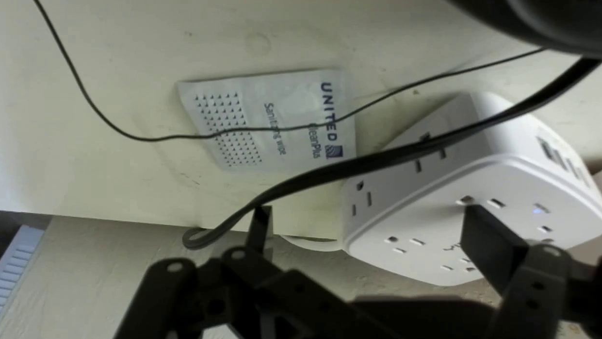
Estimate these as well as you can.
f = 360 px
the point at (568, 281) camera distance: 4.0 inches
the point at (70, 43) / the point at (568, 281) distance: 7.8 inches
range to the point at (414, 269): 8.1 inches
